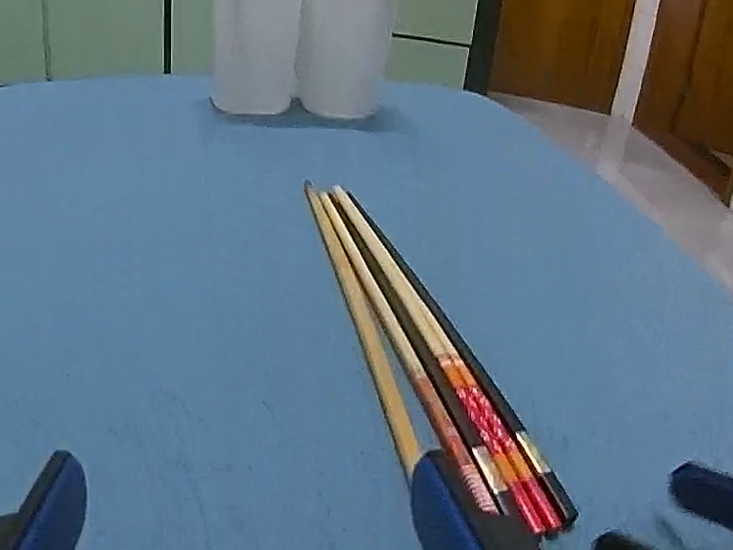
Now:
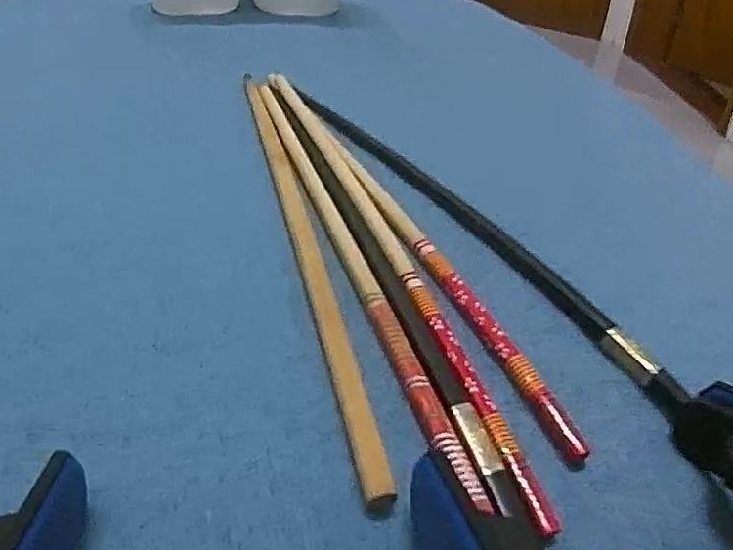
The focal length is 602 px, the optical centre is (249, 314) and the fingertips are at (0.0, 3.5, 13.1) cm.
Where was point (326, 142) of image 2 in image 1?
[382, 252]
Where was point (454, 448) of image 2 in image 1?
[473, 476]
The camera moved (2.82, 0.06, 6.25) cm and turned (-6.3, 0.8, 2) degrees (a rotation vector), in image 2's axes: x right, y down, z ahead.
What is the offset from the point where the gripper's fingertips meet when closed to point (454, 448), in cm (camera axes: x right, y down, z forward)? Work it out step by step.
Match in image 1: (473, 476)
Lens distortion: too large to triangulate
Depth ~ 13.2 cm
Right of the camera ~ 4.8 cm
Down from the camera ~ 3.1 cm
Offset = (right, down, depth) - fingertips = (4.8, 3.1, 13.2) - (0.0, 3.5, 13.1) = (4.8, -0.4, 0.1) cm
If I closed now, would that point be between the fingertips? maybe
